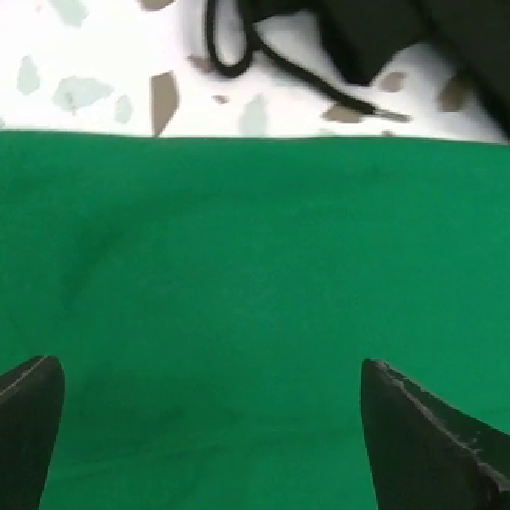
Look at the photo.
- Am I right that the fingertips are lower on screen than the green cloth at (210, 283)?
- yep
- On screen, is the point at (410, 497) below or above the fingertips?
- below
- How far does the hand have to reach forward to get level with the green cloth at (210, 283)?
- 2.8 inches
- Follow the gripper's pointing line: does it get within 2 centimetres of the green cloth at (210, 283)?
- nope
